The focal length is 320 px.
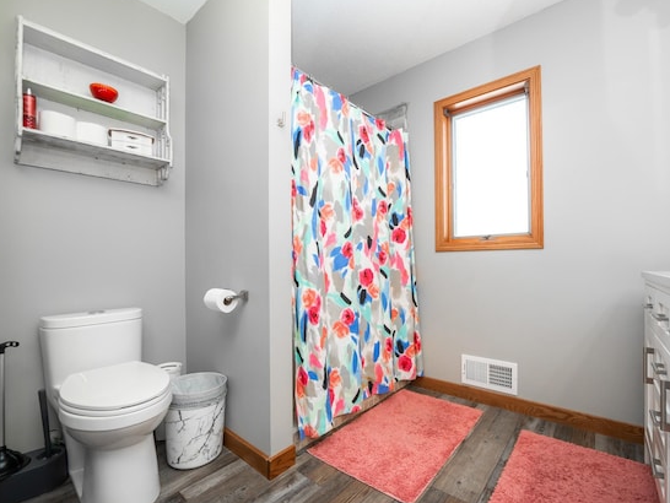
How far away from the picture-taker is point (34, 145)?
1.57 metres

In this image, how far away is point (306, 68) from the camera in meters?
2.55

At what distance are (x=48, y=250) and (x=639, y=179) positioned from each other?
9.38 feet

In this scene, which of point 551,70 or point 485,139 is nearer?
point 551,70

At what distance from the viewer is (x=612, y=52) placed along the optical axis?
5.22ft

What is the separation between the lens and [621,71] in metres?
1.57

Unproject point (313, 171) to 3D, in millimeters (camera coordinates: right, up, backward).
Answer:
(-101, 412, -1685)

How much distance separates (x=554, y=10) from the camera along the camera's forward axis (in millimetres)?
1784

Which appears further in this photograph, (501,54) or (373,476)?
(501,54)

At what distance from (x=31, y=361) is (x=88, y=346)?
299mm

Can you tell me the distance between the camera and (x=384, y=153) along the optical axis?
2.20 m

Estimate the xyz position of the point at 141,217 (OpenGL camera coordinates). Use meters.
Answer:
(-1.05, 0.18, -1.87)

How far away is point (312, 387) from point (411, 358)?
0.91m

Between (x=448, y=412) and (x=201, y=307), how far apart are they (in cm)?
158

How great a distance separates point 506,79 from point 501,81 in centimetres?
3

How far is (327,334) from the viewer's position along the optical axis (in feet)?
5.66

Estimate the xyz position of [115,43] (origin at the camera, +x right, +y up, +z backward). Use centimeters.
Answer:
(-115, 110, -183)

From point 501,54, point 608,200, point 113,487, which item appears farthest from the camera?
point 501,54

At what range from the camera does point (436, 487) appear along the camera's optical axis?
1279 millimetres

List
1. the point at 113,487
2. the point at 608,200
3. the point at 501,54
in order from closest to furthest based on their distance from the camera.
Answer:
the point at 113,487, the point at 608,200, the point at 501,54

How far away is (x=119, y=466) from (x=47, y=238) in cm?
107

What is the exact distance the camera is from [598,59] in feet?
5.36
